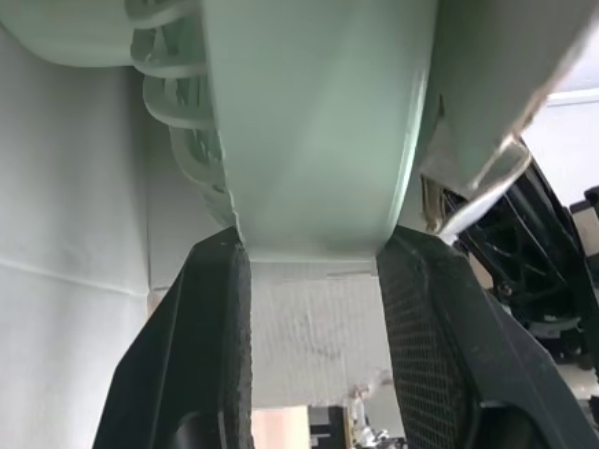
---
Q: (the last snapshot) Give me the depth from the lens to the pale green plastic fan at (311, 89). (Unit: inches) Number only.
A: 2.5
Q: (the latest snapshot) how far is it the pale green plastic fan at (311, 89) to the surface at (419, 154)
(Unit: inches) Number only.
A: 0.8
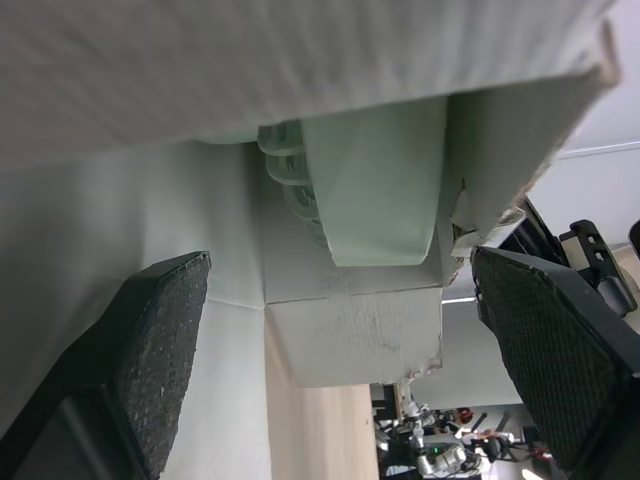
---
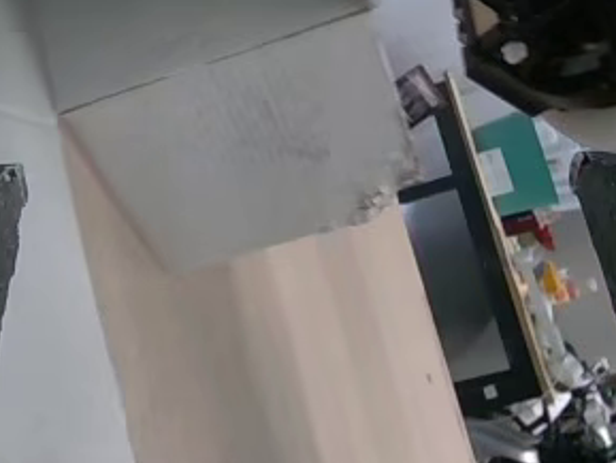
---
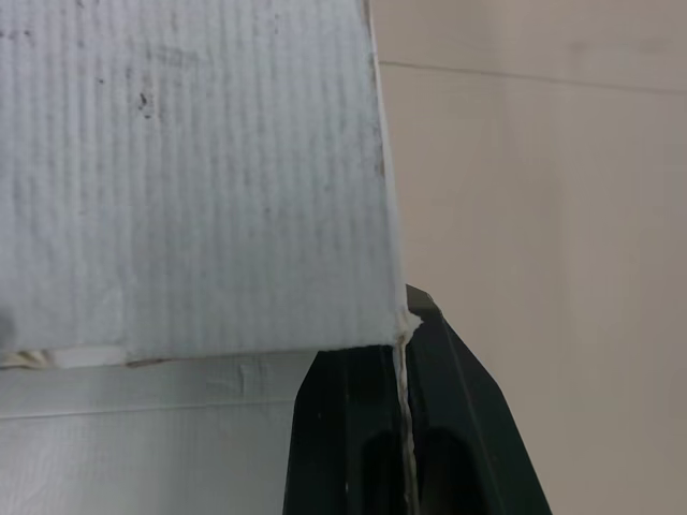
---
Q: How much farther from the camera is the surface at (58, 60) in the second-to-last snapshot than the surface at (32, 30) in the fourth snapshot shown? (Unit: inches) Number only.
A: 6.6
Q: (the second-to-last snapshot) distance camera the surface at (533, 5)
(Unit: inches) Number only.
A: 8.0
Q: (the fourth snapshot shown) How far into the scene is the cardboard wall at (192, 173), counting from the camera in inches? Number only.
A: 2.4
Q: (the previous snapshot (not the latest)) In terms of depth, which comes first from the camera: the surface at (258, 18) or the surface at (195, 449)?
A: surface at (258, 18)
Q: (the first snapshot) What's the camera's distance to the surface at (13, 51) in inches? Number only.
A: 4.7
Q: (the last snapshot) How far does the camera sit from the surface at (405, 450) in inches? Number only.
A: 2.5
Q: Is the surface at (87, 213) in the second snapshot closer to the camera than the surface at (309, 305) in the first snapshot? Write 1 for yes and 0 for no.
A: 1
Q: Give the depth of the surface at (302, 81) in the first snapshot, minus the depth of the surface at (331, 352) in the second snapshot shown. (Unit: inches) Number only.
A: -5.6
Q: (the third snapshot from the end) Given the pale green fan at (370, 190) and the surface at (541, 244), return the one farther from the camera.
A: surface at (541, 244)
